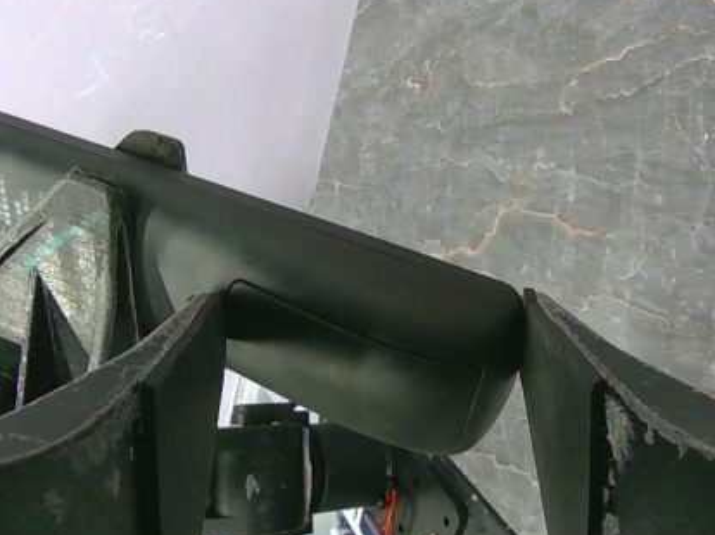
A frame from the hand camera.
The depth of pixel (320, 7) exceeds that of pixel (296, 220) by 512 mm.
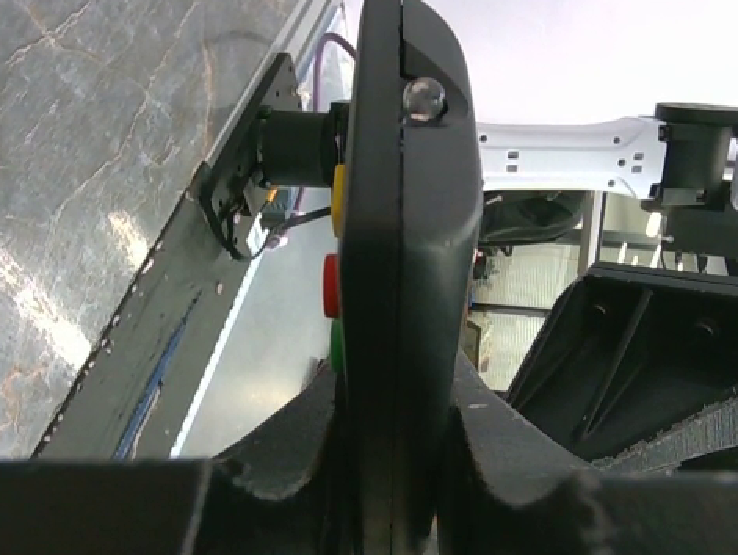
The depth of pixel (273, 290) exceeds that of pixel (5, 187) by 326 mm.
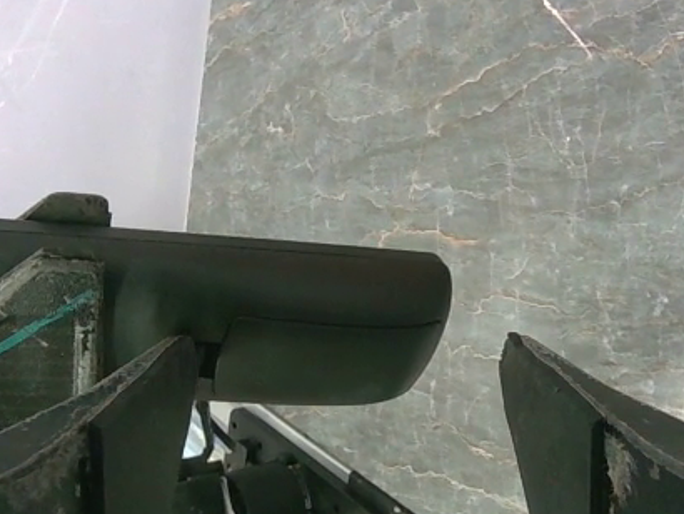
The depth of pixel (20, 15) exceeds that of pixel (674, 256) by 280 mm.
